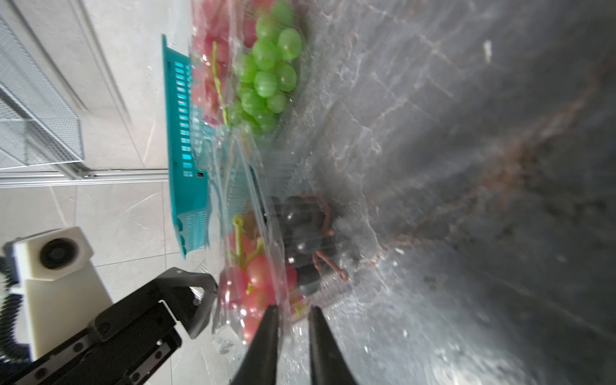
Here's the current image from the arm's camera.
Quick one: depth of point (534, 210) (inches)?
2.6 in
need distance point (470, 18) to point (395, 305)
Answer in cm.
11.8 cm
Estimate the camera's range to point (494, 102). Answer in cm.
7.1 cm
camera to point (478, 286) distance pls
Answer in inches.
3.1 in
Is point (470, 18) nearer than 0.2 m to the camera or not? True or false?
true
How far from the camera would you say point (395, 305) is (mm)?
112 mm
